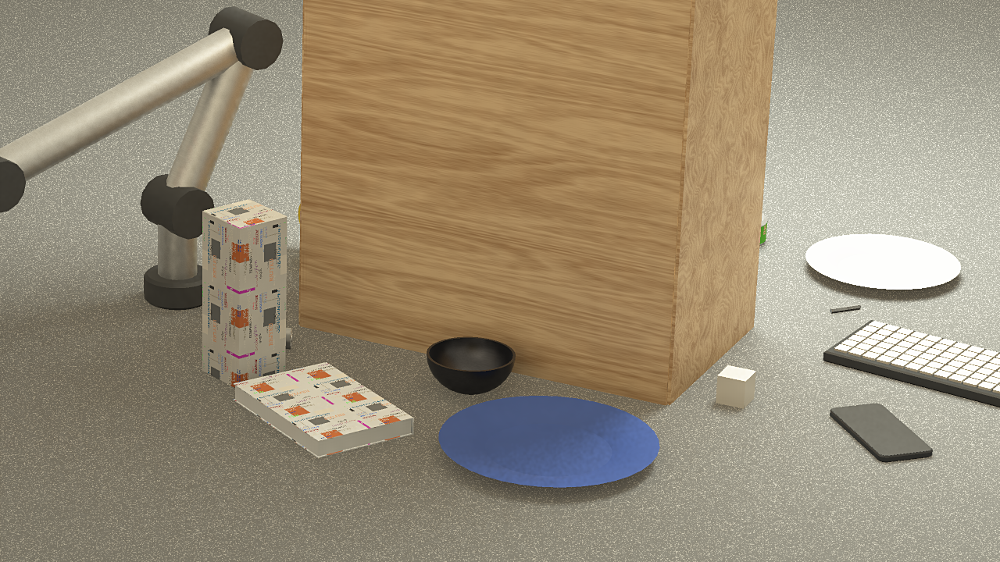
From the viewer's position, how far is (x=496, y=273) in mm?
3574

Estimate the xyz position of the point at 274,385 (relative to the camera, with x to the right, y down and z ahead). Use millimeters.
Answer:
(-261, 121, 3494)

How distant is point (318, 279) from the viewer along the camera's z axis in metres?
3.69

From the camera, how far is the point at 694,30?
3373mm

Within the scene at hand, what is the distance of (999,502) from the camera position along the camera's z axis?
10.889 ft

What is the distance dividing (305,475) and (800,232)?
1.04 m

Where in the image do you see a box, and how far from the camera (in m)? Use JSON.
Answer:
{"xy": [244, 291], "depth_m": 3.487}

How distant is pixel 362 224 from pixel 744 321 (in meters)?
0.49

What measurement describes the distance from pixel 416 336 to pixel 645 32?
1.671 ft

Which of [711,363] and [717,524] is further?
[711,363]

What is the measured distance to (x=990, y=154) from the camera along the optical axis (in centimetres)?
443.8

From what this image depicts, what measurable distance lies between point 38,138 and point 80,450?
43.7 centimetres

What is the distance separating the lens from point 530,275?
3556 mm

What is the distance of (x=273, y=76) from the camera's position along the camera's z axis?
4.66m

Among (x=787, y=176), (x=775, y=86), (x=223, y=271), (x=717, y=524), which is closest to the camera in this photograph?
(x=717, y=524)

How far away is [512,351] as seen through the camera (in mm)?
3559

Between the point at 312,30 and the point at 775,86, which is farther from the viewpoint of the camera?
the point at 775,86

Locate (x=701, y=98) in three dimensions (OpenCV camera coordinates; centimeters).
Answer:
(23.0, -20.8, 343.7)
